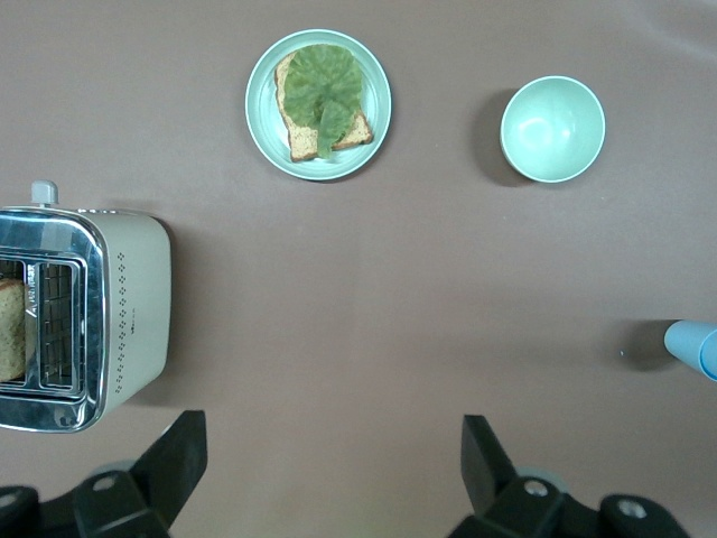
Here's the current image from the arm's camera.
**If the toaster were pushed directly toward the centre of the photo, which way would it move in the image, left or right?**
right

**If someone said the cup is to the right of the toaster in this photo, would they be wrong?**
no

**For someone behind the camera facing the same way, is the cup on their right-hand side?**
yes

